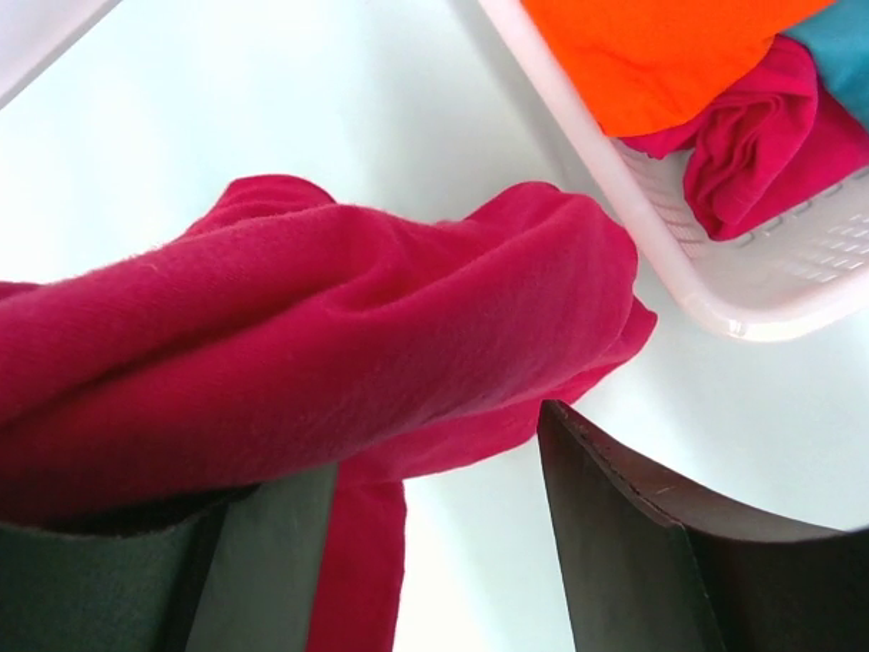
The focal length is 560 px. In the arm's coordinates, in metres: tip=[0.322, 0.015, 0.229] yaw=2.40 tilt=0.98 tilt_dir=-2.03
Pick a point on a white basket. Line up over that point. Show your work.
White basket: pixel (722, 293)
Going straight down, the gripper lands at: (438, 409)
Gap right in the image ≈ 0.078 m
Gap up in the image ≈ 0.042 m
Image right, in the arm's axes = (cos(yaw), sin(yaw)) = (cos(2.40), sin(2.40)) = (-0.737, 0.675)
Image up, in the arm's axes = (-sin(yaw), cos(yaw)) = (-0.675, -0.737)
Move = gap right × image right + gap up × image up = 0.078 × (-0.737, 0.675) + 0.042 × (-0.675, -0.737) = (-0.086, 0.022) m
New position = tip + move = (0.322, 0.015) + (-0.086, 0.022) = (0.236, 0.037) m
Length of the move = √((-0.086)² + 0.022²) = 0.089 m
Lined up to begin with (within 0.02 m)? 0.089 ≥ 0.02, so no
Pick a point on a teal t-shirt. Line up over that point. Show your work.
Teal t-shirt: pixel (864, 43)
Going straight down, the gripper lands at: (438, 409)
Gap right in the image ≈ 0.131 m
Gap up in the image ≈ 0.139 m
Image right, in the arm's axes = (cos(yaw), sin(yaw)) = (cos(2.40), sin(2.40)) = (-0.737, 0.675)
Image up, in the arm's axes = (-sin(yaw), cos(yaw)) = (-0.675, -0.737)
Move = gap right × image right + gap up × image up = 0.131 × (-0.737, 0.675) + 0.139 × (-0.675, -0.737) = (-0.190, -0.014) m
New position = tip + move = (0.322, 0.015) + (-0.190, -0.014) = (0.132, 0.001) m
Length of the move = √((-0.190)² + (-0.014)²) = 0.191 m
Lined up to begin with (within 0.02 m)? 0.191 ≥ 0.02, so no
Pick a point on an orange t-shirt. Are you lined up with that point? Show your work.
Orange t-shirt: pixel (665, 56)
Going straight down, the gripper lands at: (438, 409)
Gap right in the image ≈ 0.058 m
Gap up in the image ≈ 0.140 m
Image right, in the arm's axes = (cos(yaw), sin(yaw)) = (cos(2.40), sin(2.40)) = (-0.737, 0.675)
Image up, in the arm's axes = (-sin(yaw), cos(yaw)) = (-0.675, -0.737)
Move = gap right × image right + gap up × image up = 0.058 × (-0.737, 0.675) + 0.140 × (-0.675, -0.737) = (-0.137, -0.064) m
New position = tip + move = (0.322, 0.015) + (-0.137, -0.064) = (0.185, -0.049) m
Length of the move = √((-0.137)² + (-0.064)²) = 0.151 m
Lined up (within 0.02 m)? 0.151 ≥ 0.02, so no
